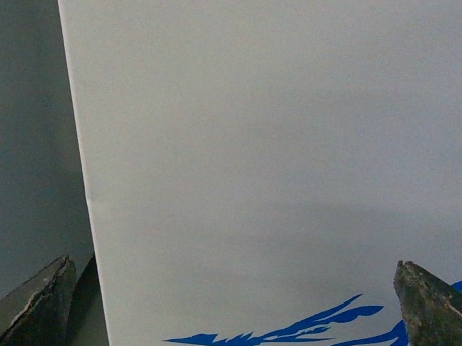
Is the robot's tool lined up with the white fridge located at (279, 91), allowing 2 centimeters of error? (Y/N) N
